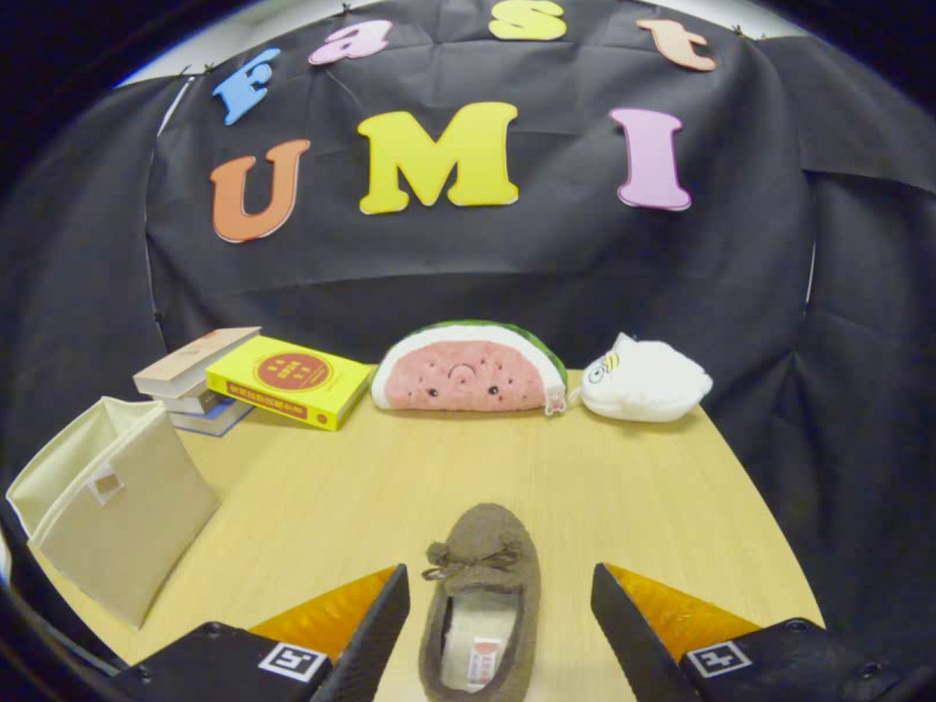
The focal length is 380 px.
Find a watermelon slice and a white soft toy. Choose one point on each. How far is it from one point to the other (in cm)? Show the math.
Watermelon slice: at (469, 371), depth ≈ 53.9 cm
White soft toy: at (643, 382), depth ≈ 50.0 cm
Gap across the image ≈ 24.4 cm
Depth gap = 53.9 - 50.0 = 3.9 cm
Straight-line distance = sqrt(gap across the image^2 + depth gap^2) = sqrt(24.4^2 + 3.9^2) = 24.7 cm
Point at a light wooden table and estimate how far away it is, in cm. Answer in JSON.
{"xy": [639, 504], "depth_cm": 38.5}
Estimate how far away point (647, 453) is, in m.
0.472
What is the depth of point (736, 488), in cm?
39.2
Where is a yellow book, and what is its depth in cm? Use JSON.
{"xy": [291, 380], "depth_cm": 54.4}
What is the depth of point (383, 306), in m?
0.805
